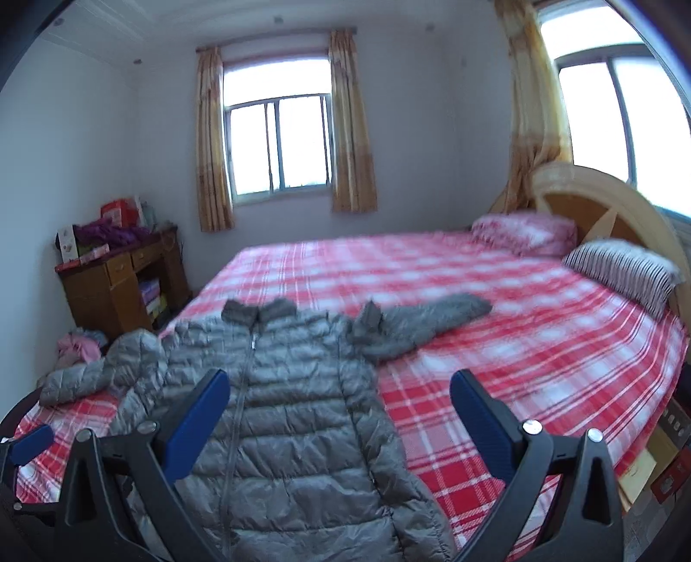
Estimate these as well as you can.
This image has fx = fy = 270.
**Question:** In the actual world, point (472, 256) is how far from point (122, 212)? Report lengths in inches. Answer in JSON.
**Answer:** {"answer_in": 97.4}

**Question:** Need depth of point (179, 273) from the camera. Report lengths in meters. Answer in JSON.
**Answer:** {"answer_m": 2.112}

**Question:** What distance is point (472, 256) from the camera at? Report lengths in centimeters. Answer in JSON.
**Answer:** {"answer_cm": 110.6}

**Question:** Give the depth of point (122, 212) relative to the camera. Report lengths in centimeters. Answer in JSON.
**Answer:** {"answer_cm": 157.0}

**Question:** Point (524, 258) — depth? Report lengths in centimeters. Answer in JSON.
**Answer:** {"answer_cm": 102.1}

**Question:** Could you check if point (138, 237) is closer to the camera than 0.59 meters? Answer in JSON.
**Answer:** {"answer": false}

